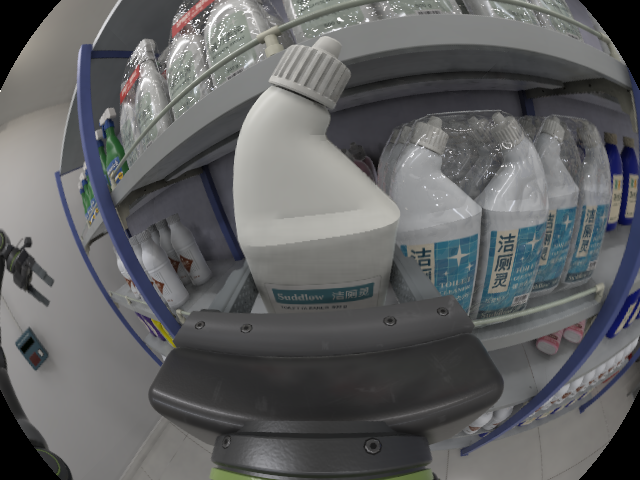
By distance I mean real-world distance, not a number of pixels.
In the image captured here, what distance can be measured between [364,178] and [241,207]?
61 millimetres

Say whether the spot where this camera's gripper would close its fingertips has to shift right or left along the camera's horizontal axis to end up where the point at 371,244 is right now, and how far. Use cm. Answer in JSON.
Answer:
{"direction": "right", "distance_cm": 2.3}

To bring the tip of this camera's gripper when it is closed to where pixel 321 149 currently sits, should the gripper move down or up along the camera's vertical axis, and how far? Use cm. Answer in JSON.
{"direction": "up", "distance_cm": 5.2}

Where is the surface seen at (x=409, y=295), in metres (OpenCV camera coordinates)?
(0.046, 0.029, 0.101)

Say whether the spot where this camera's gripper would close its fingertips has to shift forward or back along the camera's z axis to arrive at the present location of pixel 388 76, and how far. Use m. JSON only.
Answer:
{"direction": "forward", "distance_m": 0.050}

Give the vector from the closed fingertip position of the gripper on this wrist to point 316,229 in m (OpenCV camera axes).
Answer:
(-0.004, -0.018, -0.066)

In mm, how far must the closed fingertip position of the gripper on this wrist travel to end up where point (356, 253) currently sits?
62

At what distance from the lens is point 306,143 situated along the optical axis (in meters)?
0.083

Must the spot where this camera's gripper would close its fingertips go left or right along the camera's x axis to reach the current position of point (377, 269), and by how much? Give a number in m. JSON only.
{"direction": "right", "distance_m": 0.030}

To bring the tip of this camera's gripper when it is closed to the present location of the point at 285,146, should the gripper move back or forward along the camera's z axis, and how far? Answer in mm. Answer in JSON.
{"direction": "back", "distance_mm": 82}

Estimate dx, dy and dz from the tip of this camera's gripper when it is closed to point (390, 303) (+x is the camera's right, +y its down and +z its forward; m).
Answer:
(0.113, 0.090, 0.160)

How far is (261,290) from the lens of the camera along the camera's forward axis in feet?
0.421

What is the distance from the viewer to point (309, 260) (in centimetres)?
10.6

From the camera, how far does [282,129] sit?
78 millimetres

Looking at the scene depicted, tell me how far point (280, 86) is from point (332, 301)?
117mm

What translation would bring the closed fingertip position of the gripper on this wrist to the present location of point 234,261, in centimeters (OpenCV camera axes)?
(-29.3, 6.0, 51.9)

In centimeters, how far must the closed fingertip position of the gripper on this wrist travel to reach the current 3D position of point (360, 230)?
7.1

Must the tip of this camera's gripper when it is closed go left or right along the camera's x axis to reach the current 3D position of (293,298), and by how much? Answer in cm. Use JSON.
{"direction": "left", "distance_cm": 1.8}

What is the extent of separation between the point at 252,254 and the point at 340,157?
0.066 m

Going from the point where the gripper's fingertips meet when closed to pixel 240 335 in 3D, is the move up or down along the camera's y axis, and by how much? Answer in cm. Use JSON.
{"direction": "down", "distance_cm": 2.0}
